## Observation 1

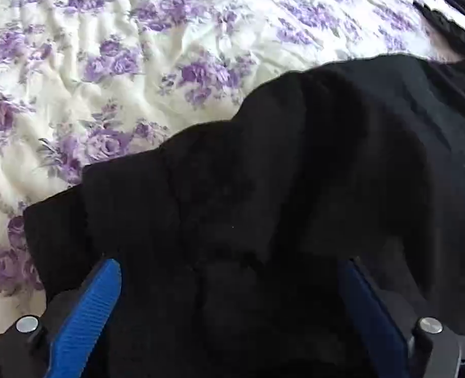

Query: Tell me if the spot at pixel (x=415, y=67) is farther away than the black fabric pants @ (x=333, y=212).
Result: yes
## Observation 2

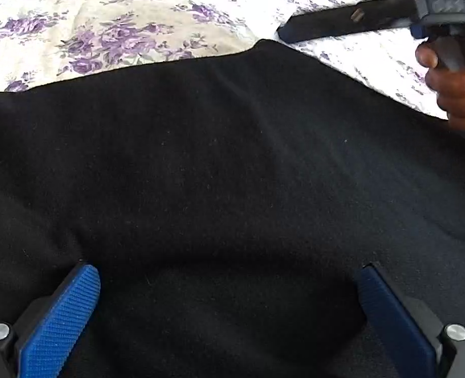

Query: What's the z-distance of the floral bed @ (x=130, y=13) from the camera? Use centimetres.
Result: 20.0 cm
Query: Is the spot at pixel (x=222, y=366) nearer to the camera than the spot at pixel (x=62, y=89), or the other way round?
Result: the spot at pixel (x=222, y=366)
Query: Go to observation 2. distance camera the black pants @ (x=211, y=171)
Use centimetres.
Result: 12.4 cm
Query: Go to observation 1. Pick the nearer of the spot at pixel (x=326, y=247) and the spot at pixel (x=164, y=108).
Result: the spot at pixel (x=326, y=247)
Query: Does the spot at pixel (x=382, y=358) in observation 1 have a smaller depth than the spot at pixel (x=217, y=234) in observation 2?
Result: yes
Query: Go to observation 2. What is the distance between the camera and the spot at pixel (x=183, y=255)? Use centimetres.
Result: 10.3 cm
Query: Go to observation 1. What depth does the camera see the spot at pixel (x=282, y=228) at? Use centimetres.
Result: 13.7 cm
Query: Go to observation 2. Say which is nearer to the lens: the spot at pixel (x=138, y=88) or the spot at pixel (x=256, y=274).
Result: the spot at pixel (x=256, y=274)
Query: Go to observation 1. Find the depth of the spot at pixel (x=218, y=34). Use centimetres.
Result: 22.4 cm
